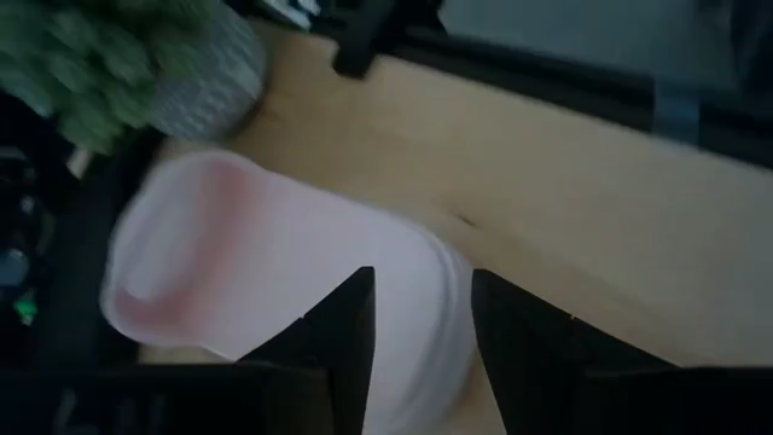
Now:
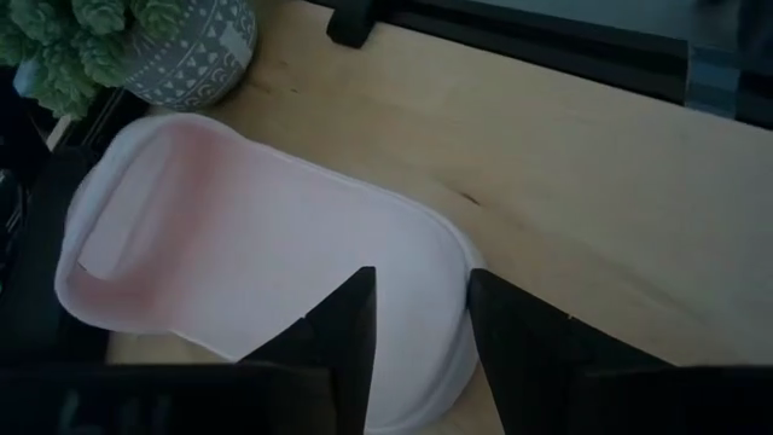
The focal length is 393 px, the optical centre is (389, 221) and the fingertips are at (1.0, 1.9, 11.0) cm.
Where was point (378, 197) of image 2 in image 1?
[383, 222]
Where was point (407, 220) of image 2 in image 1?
[409, 242]
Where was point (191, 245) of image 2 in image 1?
[215, 269]
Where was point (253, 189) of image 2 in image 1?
[268, 216]
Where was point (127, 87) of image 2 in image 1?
[150, 122]
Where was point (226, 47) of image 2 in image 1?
[240, 84]
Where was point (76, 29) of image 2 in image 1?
[110, 81]
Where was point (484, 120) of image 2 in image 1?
[481, 149]
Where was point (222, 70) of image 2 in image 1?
[237, 104]
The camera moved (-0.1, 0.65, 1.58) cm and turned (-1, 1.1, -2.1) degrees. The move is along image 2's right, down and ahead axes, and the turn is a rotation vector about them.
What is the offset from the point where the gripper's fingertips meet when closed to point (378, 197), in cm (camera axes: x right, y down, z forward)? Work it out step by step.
Same point in image 1: (383, 222)
Lens distortion: small
With the camera's turn undone = (383, 222) rotated by (1, -1.1, 2.1) degrees = (376, 215)
Parallax in y = 215 - 197 = 18 px
Pixels from centre = 215 - 221 = -6 px
Depth = (focal length × move down - pixels from centre × move ahead) / parallax = (393 × 0.65 - (-6) × 1.58) / 18 = (255.45 - (-9.48)) / 18 = 264.93 / 18 = 14.7 cm
Right of the camera = (x - centre x) × depth / focal length = (378 - 389) × 14.7 / 393 = -0.4 cm
Down from the camera = (y - centre y) × depth / focal length = (197 - 221) × 14.7 / 393 = -0.9 cm
From the fingertips = (right, down, depth) - fingertips = (-0.4, -0.9, 14.7) - (1.0, 1.9, 11.0) = (-1.4, -2.8, 3.7) cm
Between the fingers? no
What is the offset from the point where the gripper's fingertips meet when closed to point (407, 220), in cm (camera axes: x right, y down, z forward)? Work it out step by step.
Same point in image 1: (409, 242)
Lens distortion: small
With the camera's turn undone = (409, 242) rotated by (1, -1.1, 2.1) degrees = (401, 236)
Parallax in y = 236 - 220 = 16 px
Pixels from centre = 236 - 221 = 15 px
Depth = (focal length × move down - pixels from centre × move ahead) / parallax = (393 × 0.65 - 15 × 1.58) / 16 = (255.45 - 23.7) / 16 = 231.75 / 16 = 14.5 cm
Right of the camera = (x - centre x) × depth / focal length = (407 - 389) × 14.5 / 393 = 0.7 cm
Down from the camera = (y - centre y) × depth / focal length = (220 - 221) × 14.5 / 393 = 0.0 cm
From the fingertips = (right, down, depth) - fingertips = (0.7, 0.0, 14.5) - (1.0, 1.9, 11.0) = (-0.3, -1.9, 3.5) cm
Between the fingers? no
